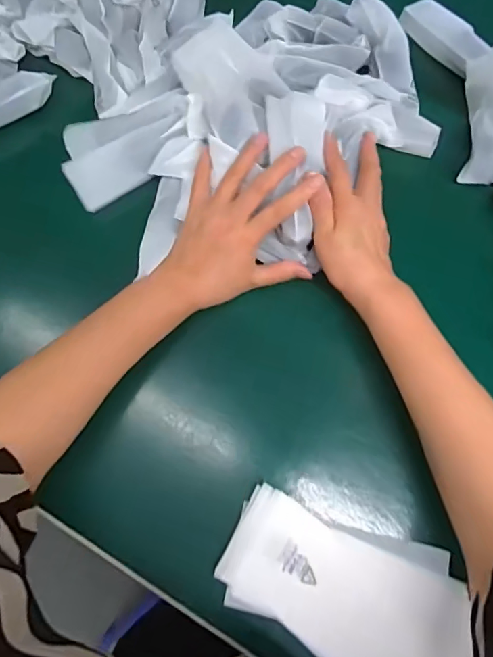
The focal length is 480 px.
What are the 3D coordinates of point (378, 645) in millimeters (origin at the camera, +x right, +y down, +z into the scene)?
(95, 216, 391)

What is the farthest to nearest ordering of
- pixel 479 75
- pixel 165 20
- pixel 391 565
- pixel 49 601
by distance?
pixel 49 601, pixel 165 20, pixel 479 75, pixel 391 565

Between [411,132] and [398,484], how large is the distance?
32.4cm

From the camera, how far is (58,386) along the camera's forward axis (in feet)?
1.229

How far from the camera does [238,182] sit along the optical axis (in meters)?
0.410

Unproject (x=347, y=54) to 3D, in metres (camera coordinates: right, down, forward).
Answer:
(0.111, -0.299, 0.474)

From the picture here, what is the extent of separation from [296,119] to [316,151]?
1.39 inches

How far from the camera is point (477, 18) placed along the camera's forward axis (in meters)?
0.623

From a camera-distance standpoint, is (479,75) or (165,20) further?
(165,20)

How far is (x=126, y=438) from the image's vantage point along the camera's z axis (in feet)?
1.386

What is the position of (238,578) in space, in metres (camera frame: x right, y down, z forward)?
(-0.005, 0.180, 0.407)

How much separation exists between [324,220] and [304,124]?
9.8 centimetres

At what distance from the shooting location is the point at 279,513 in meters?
0.413

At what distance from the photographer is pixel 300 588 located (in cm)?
40.5

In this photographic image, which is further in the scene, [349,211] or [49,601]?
[49,601]

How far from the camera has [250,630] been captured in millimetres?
410

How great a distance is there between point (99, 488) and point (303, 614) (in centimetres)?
17.8

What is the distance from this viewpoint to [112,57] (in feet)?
1.572

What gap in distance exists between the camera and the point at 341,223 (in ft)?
1.302

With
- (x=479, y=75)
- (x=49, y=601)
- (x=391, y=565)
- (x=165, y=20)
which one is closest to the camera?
(x=391, y=565)

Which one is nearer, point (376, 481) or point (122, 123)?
point (376, 481)

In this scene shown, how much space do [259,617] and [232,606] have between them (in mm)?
22

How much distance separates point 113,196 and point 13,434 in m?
0.232
